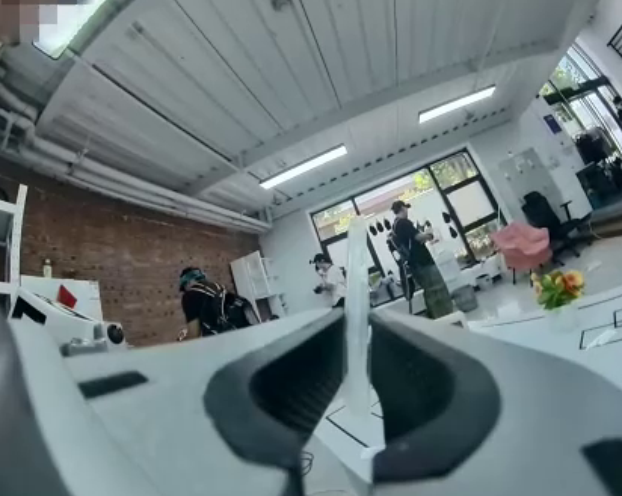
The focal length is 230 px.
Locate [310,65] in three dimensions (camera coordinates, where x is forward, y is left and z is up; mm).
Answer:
(1625, 80, 1573)

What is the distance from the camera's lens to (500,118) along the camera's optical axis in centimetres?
282.4

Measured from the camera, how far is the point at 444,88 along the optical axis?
209.6 cm

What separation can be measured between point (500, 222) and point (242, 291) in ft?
14.53

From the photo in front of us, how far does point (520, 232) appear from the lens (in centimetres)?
231.7

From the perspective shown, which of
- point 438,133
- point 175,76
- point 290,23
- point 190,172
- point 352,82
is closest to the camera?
point 290,23

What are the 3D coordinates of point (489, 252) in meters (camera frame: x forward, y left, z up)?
(3.096, -2.922, -0.197)

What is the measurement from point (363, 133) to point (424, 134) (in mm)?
1336

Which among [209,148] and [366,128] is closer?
[209,148]

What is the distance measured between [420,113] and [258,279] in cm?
339.1

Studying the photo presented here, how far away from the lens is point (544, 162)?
2425mm

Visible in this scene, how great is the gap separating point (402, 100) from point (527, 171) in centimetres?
264.2

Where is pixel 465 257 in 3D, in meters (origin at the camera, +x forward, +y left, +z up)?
(3.227, -2.494, -0.241)

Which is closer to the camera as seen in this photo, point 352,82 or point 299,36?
point 299,36

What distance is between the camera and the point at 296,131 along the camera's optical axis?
8.118ft

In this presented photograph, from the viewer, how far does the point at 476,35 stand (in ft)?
4.33

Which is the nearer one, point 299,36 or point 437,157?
point 299,36

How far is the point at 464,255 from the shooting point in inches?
127.45

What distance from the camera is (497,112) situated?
2.84m

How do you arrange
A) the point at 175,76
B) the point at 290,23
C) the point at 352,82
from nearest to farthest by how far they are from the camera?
the point at 290,23
the point at 175,76
the point at 352,82

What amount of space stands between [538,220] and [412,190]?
2133 mm

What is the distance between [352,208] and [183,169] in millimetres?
2741

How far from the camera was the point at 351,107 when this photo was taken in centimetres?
223.7
